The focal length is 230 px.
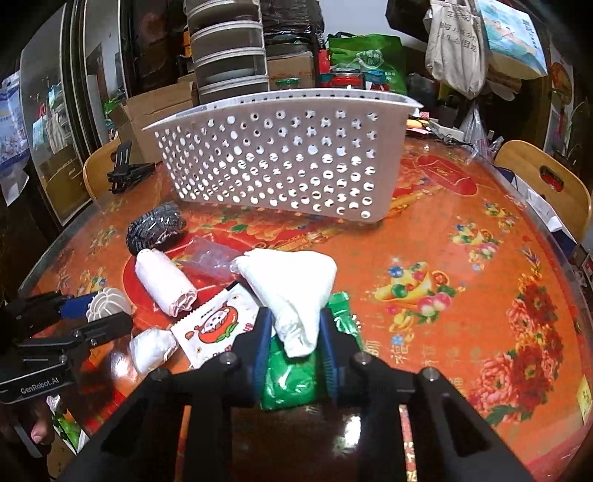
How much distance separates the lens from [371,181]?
178 mm

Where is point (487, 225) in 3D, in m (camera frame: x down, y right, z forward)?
(-0.037, 0.244, 0.212)

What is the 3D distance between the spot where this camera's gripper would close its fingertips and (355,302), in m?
0.051

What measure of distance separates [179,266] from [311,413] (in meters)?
0.171

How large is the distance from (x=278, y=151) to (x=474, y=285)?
0.685ft

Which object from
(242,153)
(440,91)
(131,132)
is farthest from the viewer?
(440,91)

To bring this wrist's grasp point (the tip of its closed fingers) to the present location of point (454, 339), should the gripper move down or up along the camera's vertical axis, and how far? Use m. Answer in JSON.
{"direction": "down", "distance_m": 0.023}

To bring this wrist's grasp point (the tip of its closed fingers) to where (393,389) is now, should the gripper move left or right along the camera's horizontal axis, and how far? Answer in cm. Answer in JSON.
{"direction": "right", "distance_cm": 3.0}

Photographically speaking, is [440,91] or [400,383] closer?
[400,383]

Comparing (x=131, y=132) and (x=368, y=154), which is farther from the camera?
(x=131, y=132)

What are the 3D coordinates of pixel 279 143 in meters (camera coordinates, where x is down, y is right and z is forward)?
(-0.093, -0.013, 0.175)

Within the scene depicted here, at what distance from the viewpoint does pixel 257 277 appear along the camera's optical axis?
139 millimetres

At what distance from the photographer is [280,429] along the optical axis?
10.0 centimetres

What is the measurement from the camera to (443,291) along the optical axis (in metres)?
0.155

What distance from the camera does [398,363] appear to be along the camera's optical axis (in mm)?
121

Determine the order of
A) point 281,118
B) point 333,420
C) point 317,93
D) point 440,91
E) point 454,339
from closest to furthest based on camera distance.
point 333,420 → point 454,339 → point 281,118 → point 317,93 → point 440,91

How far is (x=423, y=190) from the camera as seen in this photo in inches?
10.58

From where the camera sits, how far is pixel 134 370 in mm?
124

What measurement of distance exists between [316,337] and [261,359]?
36 millimetres

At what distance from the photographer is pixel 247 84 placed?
0.521 meters

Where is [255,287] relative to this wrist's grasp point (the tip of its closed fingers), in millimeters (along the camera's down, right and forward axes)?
(-16, -26, 11)

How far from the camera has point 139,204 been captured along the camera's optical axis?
1.022 ft

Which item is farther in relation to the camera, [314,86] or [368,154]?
[314,86]

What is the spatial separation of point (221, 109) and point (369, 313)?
201 mm

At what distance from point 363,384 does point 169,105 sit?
65.7 cm

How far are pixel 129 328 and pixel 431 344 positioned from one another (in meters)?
0.221

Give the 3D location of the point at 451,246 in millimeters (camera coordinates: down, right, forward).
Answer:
(-9, 158, 191)
